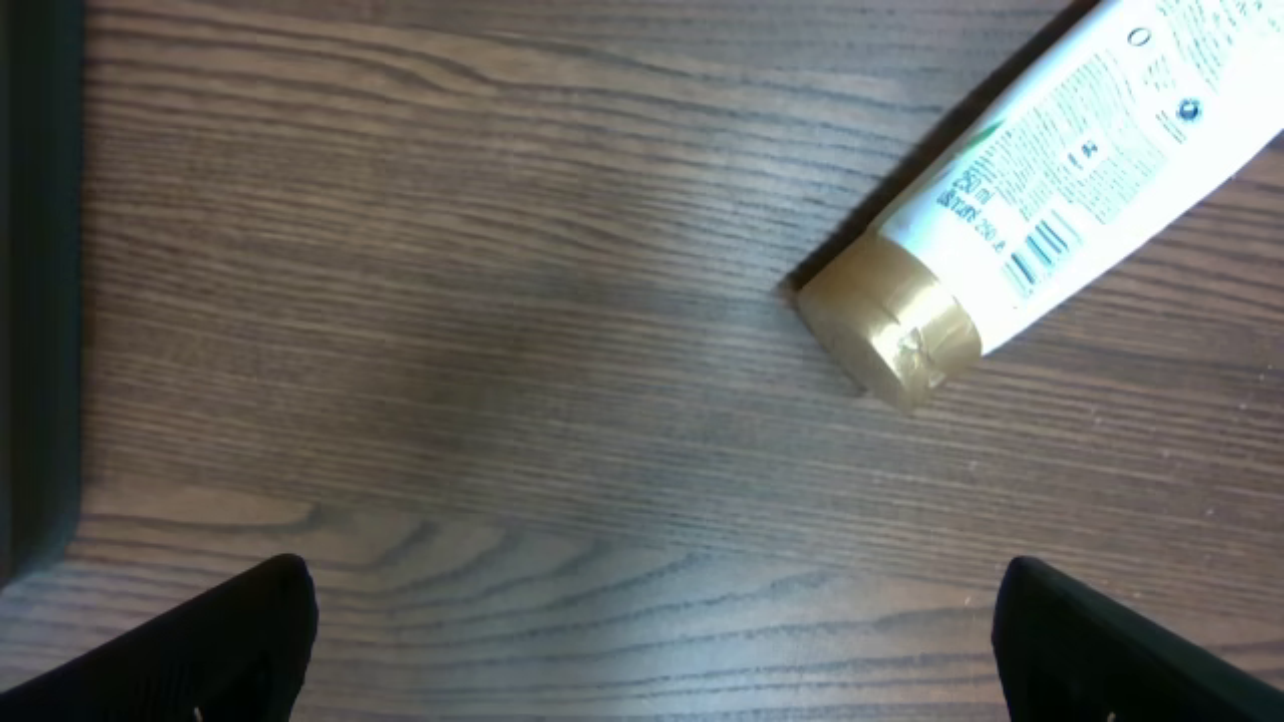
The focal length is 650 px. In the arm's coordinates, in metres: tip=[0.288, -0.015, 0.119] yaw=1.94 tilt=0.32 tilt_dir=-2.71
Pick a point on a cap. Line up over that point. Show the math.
Cap: pixel (885, 317)
Spot straight below the gripper: (650, 410)
Error right in the picture ≈ 0.062 m
Error up in the picture ≈ 0.036 m
Picture right, in the arm's axes = (cos(yaw), sin(yaw)) = (cos(1.94), sin(1.94)) = (-0.361, 0.933)
Picture up, in the arm's axes = (-sin(yaw), cos(yaw)) = (-0.933, -0.361)
Move = error right × picture right + error up × picture up = 0.062 × (-0.361, 0.933) + 0.036 × (-0.933, -0.361) = (-0.056, 0.045) m
Target = tip + move = (0.288, -0.015) + (-0.056, 0.045) = (0.232, 0.030) m
Distance to move = √((-0.056)² + 0.045²) = 0.072 m
Lined up before the move (within 0.02 m)? 0.072 ≥ 0.02, so no
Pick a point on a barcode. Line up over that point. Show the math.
Barcode: pixel (1054, 241)
Spot straight below the gripper: (650, 410)
Error right in the picture ≈ 0.107 m
Error up in the picture ≈ 0.056 m
Picture right, in the arm's axes = (cos(yaw), sin(yaw)) = (cos(1.94), sin(1.94)) = (-0.361, 0.933)
Picture up, in the arm's axes = (-sin(yaw), cos(yaw)) = (-0.933, -0.361)
Move = error right × picture right + error up × picture up = 0.107 × (-0.361, 0.933) + 0.056 × (-0.933, -0.361) = (-0.091, 0.080) m
Target = tip + move = (0.288, -0.015) + (-0.091, 0.080) = (0.197, 0.065) m
Distance to move = √((-0.091)² + 0.080²) = 0.121 m
Lined up before the move (within 0.02 m)? 0.121 ≥ 0.02, so no
